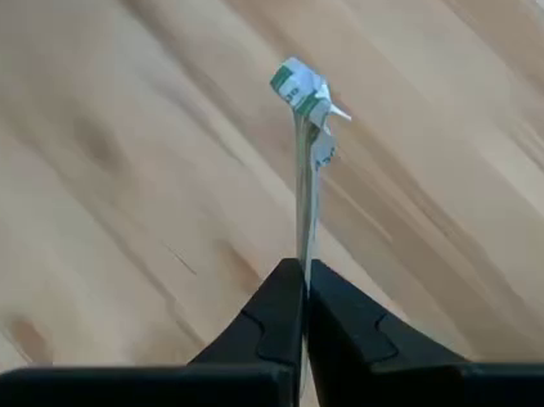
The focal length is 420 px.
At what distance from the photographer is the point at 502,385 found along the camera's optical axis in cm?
3.5

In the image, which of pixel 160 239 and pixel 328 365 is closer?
pixel 328 365

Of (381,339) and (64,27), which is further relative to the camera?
(64,27)

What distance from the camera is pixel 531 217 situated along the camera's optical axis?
218mm

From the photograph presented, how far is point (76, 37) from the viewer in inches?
9.74

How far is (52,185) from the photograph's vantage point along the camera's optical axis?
0.793 ft

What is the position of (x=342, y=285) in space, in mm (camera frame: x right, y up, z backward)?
(15, -17, -87)

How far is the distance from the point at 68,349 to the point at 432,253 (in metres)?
0.21

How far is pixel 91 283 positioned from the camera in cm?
23.5

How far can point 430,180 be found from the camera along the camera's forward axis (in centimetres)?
22.4

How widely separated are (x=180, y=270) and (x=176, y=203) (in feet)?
0.12

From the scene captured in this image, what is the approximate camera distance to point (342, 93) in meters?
0.23

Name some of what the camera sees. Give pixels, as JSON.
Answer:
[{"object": "packet", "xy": [305, 257]}]

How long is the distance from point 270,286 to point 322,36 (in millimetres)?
187

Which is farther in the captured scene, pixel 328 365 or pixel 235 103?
pixel 235 103

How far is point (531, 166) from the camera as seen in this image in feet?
0.72

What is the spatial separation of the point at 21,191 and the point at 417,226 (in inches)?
8.93

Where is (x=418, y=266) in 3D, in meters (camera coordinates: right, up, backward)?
(0.077, -0.033, -0.221)
